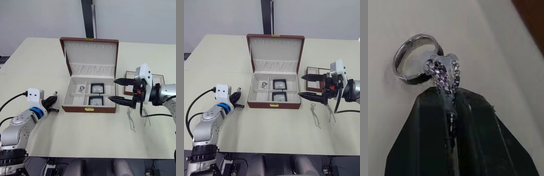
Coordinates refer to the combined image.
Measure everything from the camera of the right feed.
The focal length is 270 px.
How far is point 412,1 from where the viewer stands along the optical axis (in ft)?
0.51

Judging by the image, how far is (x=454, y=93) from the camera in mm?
90

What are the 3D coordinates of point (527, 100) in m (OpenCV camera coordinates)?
(0.032, 0.006, 0.127)

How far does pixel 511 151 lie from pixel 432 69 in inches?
1.78

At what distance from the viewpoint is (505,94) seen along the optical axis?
127 millimetres

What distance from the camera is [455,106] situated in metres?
0.09

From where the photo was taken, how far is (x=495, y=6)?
0.541 feet

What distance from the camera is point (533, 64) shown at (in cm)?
14.0

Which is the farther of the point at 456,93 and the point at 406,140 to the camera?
the point at 456,93

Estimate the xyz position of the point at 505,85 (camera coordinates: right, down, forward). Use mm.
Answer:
(23, -1, 130)

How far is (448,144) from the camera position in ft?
0.22

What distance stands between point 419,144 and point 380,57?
73 mm

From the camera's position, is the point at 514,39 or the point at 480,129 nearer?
the point at 480,129

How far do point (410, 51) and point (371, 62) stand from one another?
0.064ft

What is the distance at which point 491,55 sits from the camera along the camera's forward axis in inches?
5.54

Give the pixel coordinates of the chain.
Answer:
(440, 73)

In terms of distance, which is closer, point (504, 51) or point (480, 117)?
point (480, 117)
